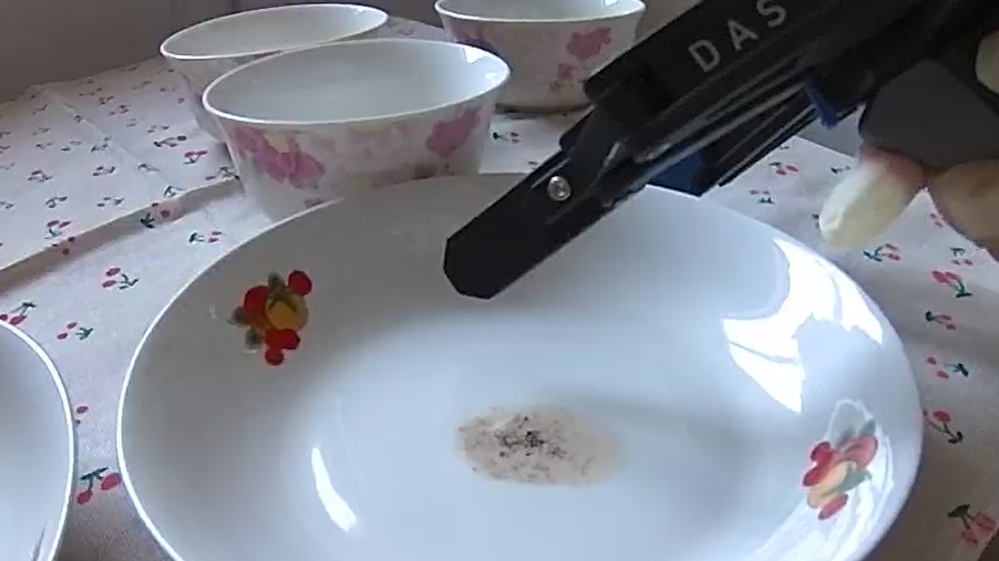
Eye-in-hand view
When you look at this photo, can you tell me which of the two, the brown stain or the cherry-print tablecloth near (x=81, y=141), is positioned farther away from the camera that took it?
The cherry-print tablecloth
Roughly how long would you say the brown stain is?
0.036 metres
